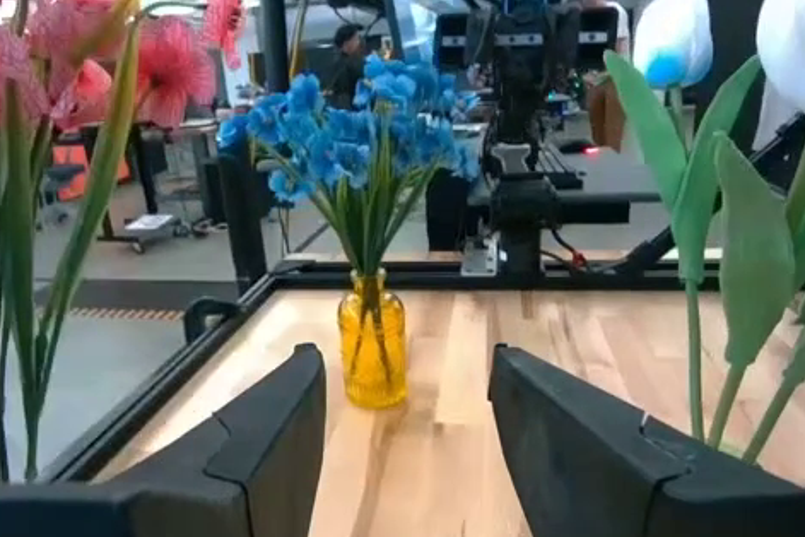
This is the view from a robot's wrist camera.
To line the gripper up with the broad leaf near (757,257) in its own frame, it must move one centimetre up.
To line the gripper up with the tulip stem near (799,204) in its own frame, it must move two centimetres up.
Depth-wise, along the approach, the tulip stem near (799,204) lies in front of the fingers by five centimetres.
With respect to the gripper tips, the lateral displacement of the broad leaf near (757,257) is ten centimetres right.
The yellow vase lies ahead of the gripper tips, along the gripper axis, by thirty-seven centimetres.
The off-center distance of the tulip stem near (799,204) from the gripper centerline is eleven centimetres right.
